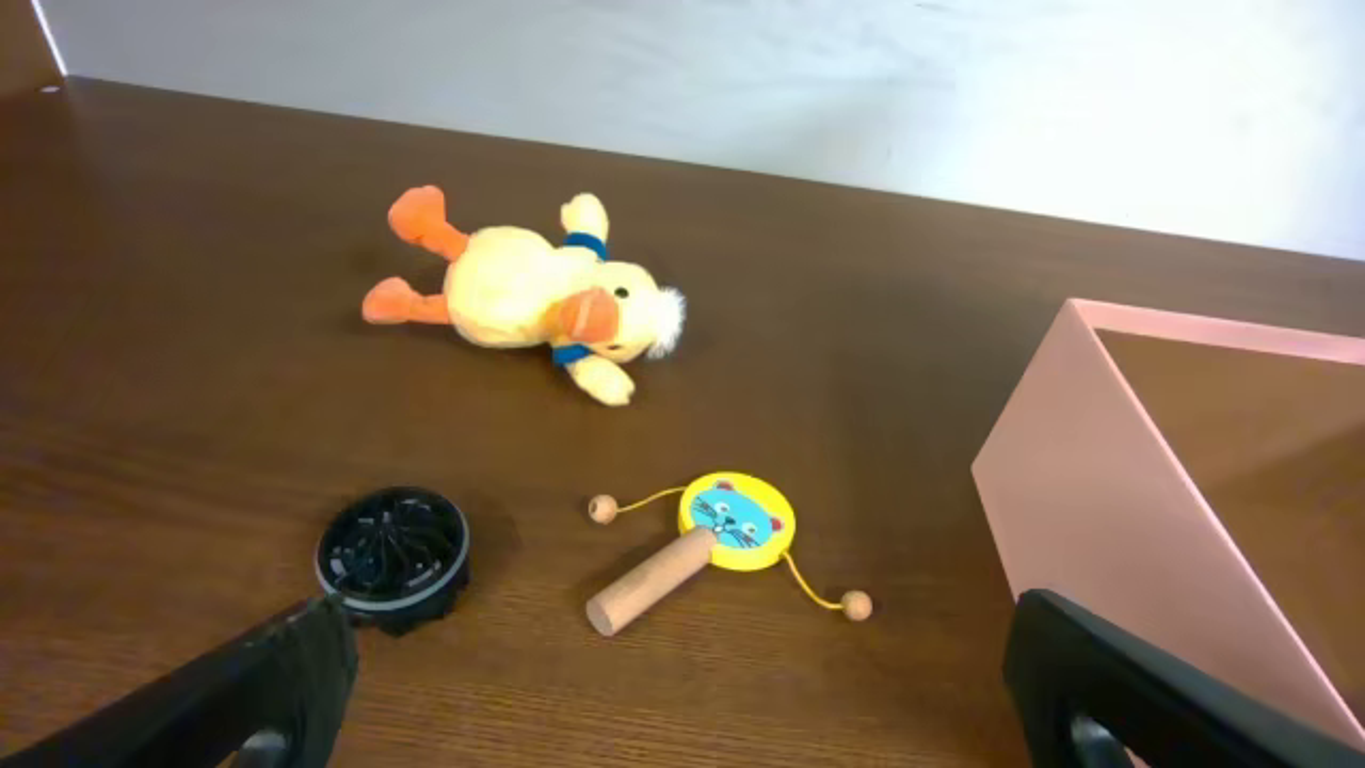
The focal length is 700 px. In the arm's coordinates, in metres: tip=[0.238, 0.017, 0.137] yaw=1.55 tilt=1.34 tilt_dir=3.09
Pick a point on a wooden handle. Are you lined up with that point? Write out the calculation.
Wooden handle: at (636, 589)
Going straight down, the gripper lands: below the image
Offset right in the image ≈ -0.001 m
Offset up in the image ≈ 0.093 m
Image right, in the arm's axes = (cos(yaw), sin(yaw)) = (cos(1.55), sin(1.55)) = (0.021, 1.000)
Image up, in the arm's axes = (-sin(yaw), cos(yaw)) = (-1.000, 0.021)
Move = offset right × image right + offset up × image up = -0.001 × (0.021, 1.000) + 0.093 × (-1.000, 0.021) = (-0.093, 0.001) m
Target = tip + move = (0.238, 0.017) + (-0.093, 0.001) = (0.145, 0.018) m
Length of the move = √((-0.093)² + 0.001²) = 0.093 m
Lined up (within 0.02 m)? 0.093 ≥ 0.02, so no
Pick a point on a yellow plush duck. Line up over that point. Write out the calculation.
Yellow plush duck: at (534, 295)
Going straight down, the gripper lands: below the image
Offset right in the image ≈ -0.061 m
Offset up in the image ≈ 0.235 m
Image right, in the arm's axes = (cos(yaw), sin(yaw)) = (cos(1.55), sin(1.55)) = (0.021, 1.000)
Image up, in the arm's axes = (-sin(yaw), cos(yaw)) = (-1.000, 0.021)
Move = offset right × image right + offset up × image up = -0.061 × (0.021, 1.000) + 0.235 × (-1.000, 0.021) = (-0.236, -0.056) m
Target = tip + move = (0.238, 0.017) + (-0.236, -0.056) = (0.002, -0.039) m
Length of the move = √((-0.236)² + (-0.056)²) = 0.243 m
Lined up before the move (within 0.02 m)? 0.243 ≥ 0.02, so no
